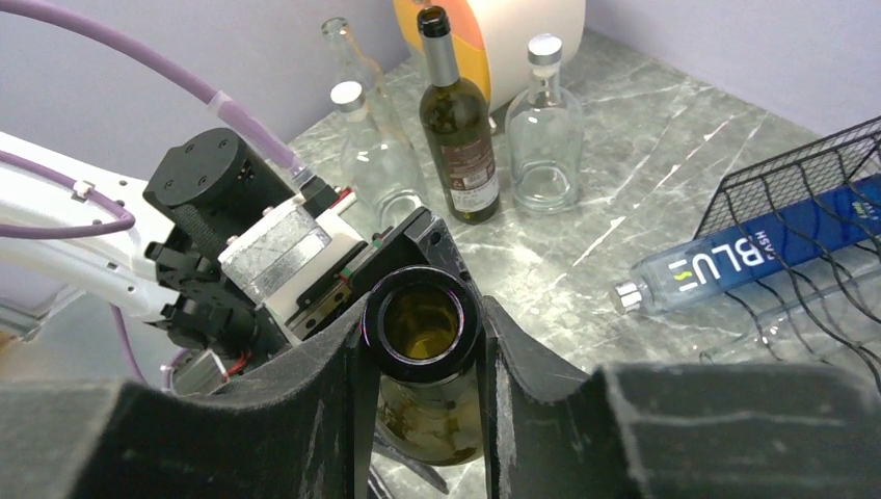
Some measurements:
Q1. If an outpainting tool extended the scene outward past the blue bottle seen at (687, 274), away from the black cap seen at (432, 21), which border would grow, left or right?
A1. right

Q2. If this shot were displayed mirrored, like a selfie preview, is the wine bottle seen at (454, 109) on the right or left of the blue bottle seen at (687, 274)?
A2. right

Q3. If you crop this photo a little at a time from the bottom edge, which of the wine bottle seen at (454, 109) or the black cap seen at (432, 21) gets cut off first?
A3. the wine bottle

